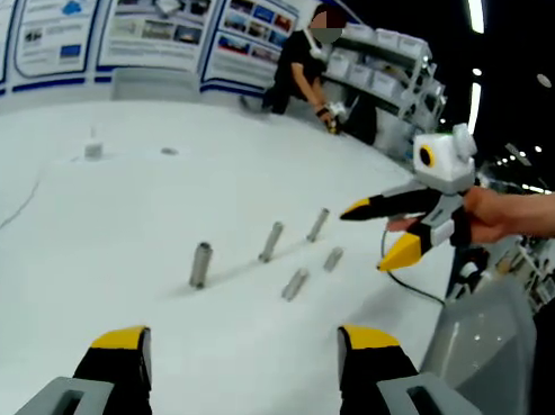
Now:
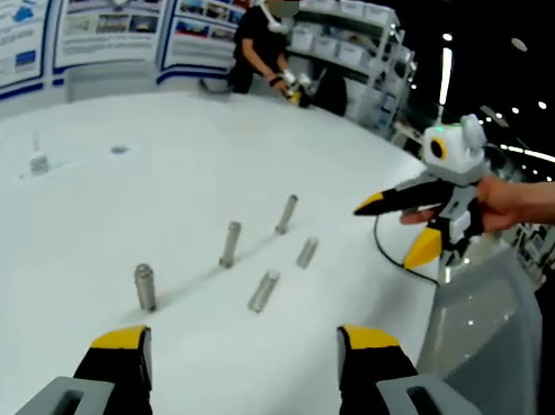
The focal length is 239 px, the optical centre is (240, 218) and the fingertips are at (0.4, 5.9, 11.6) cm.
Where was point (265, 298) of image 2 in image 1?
[296, 291]
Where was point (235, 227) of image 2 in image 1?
[279, 227]
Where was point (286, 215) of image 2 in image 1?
[317, 225]
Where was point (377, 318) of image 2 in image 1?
[389, 323]
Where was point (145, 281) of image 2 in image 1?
[203, 257]
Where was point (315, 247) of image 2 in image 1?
[340, 257]
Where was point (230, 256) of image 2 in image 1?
[269, 253]
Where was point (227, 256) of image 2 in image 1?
[267, 252]
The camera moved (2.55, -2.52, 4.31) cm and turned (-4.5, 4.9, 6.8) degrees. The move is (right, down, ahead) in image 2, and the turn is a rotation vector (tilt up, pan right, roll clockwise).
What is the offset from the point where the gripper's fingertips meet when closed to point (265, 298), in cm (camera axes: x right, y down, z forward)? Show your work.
In image 1: (296, 291)
Lens distortion: small
Corrected for the turn = (296, 291) rotated by (4.5, -4.9, -6.8) degrees = (281, 264)
Parallax in y = 264 − 298 = -34 px
Pixels from centre = 264 − 218 = 46 px
Depth = (focal length × move down − pixels from centre × move ahead) / parallax = (239 × (-2.52) − 46 × 4.31) / (-34) = (-602.28 − 198.26) / (-34) = -800.54 / (-34) = 23.5 cm
Right of the camera ≈ 2.6 cm
Down from the camera ≈ 8.3 cm
Offset = (right, down, depth) − fingertips = (2.6, 8.3, 23.5) − (0.4, 5.9, 11.6) = (2.2, 2.4, 11.9) cm
Would the fingertips close on that exact spot? no
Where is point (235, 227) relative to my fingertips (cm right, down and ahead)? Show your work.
In image 1: (279, 227)
Lens distortion: small
Corrected for the turn = (279, 227) rotated by (4.5, -4.9, -6.8) degrees = (258, 205)
Parallax in x = 258 − 235 = 23 px
Pixels from centre = 258 − 240 = 18 px
Depth = (focal length × move right − pixels from centre × move ahead) / parallax = (239 × 2.55 − 18 × 4.31) / 23 = (609.45 − 77.58) / 23 = 531.87 / 23 = 23.1 cm
Right of the camera = (x − centre x) × depth / focal length = (235 − 240) × 23.1 / 239 = -0.5 cm
Down from the camera = (y − centre y) × depth / focal length = (227 − 218) × 23.1 / 239 = 0.9 cm
Offset = (right, down, depth) − fingertips = (-0.5, 0.9, 23.1) − (0.4, 5.9, 11.6) = (-0.9, -5.0, 11.5) cm
Would the fingertips close on that exact spot? no
